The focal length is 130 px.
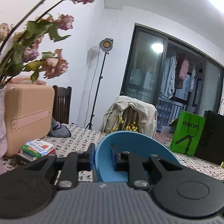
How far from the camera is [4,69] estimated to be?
17.9 cm

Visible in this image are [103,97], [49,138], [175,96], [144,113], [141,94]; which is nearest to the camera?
[49,138]

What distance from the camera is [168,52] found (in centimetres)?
268.9

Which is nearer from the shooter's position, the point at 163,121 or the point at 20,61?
the point at 20,61

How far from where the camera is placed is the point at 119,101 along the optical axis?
1451 millimetres

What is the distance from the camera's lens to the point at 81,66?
165.4 centimetres

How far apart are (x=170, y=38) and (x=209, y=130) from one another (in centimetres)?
221.0

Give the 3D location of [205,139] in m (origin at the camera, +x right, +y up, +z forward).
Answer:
(0.652, -0.186, 0.707)

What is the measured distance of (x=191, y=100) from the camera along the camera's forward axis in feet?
12.242

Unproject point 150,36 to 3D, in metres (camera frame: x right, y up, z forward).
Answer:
(0.764, 1.458, 2.116)

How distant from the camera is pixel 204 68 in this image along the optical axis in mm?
2227

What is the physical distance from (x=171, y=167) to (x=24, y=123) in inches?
17.11

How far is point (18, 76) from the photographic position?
326mm

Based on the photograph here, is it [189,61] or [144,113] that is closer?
[144,113]

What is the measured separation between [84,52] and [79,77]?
1.162 ft

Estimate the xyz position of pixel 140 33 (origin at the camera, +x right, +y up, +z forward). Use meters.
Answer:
(0.573, 1.510, 2.101)

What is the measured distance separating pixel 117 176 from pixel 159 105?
395.2 centimetres

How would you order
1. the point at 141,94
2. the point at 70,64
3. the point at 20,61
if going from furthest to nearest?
1. the point at 141,94
2. the point at 70,64
3. the point at 20,61

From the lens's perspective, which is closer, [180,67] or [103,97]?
[103,97]

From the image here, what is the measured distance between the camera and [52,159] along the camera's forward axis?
8.3 cm

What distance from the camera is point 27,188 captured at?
0.045 meters

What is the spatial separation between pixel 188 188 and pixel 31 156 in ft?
1.273

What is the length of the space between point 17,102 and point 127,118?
1.297 metres
